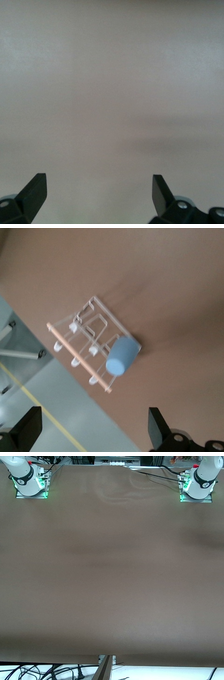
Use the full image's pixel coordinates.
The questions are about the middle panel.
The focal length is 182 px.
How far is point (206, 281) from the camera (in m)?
0.42
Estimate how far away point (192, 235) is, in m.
0.39
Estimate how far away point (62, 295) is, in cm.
60.8
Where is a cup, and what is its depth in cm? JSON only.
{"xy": [122, 356], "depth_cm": 47.4}
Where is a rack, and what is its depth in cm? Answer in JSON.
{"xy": [89, 337], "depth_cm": 62.8}
